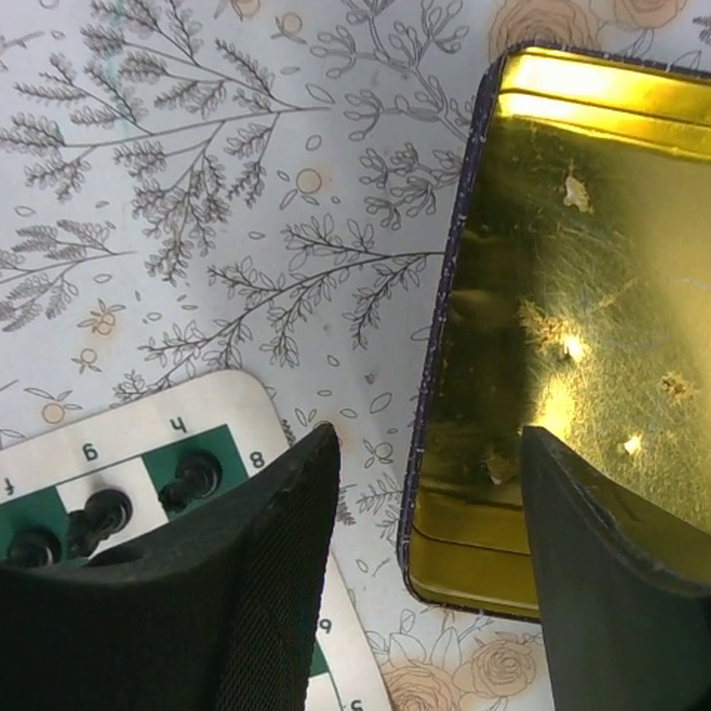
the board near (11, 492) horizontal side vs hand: left
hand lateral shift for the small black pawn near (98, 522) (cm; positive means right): -12.6
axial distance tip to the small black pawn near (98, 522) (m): 0.026
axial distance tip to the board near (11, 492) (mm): 40
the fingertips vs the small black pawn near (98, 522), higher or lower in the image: higher
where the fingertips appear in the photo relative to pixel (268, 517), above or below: above
